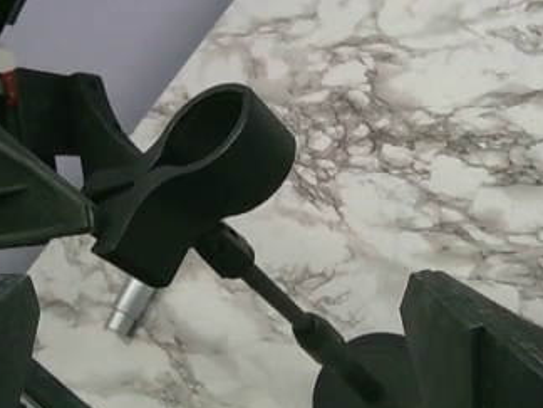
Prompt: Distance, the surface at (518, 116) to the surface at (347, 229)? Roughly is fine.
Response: 0.19 metres

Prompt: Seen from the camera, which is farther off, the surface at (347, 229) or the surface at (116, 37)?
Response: the surface at (116, 37)

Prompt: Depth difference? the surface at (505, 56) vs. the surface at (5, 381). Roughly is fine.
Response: 0.54 metres

